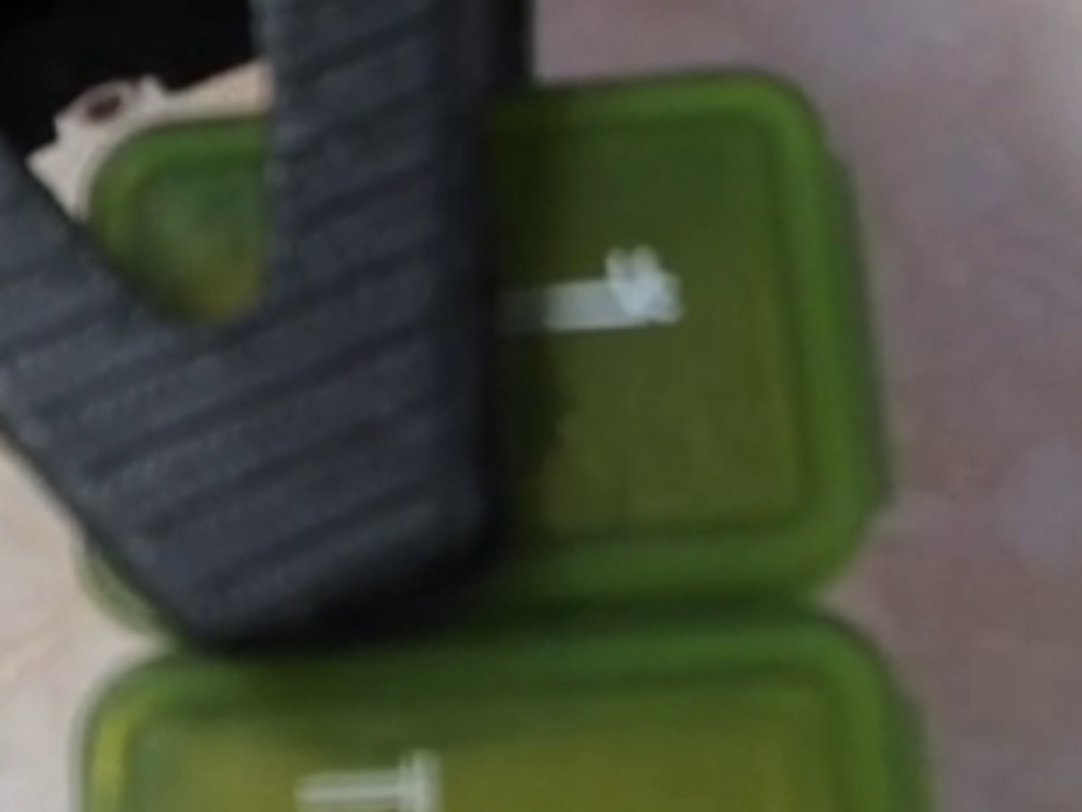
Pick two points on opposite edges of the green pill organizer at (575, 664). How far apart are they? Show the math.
Real size ≈ 3.8 cm
Edge pixels: (91, 713), (857, 637)
Size in the image = sqrt((857 - 91)^2 + (713 - 637)^2) = 770 px
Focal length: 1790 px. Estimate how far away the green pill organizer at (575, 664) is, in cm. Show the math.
Distance from the camera = focal length * real size / size in the image = 1790 * 3.8 / 770 = 8.8 cm
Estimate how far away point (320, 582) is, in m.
0.082
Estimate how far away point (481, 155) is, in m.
0.088
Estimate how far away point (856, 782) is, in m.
0.081
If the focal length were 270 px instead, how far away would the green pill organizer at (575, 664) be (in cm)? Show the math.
Distance from the camera = focal length * real size / size in the image = 270 * 3.8 / 770 = 1.3 cm
